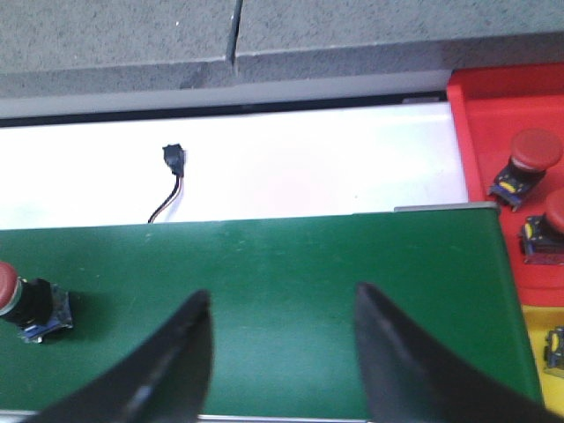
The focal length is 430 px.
Pulling the red tray seen at (496, 101) toward the side edge of the photo it's closest to: left or right? Answer: right
Suppose the robot spins its wrist half a turn around the camera's viewing axis. Would the red button seen at (535, 147) then appear right or left of the small black plug seen at (174, 156)? Answer: left
As the wrist camera sees it, which direction, left or right, brings the gripper toward contact with the red button seen at (535, 147)? Answer: right
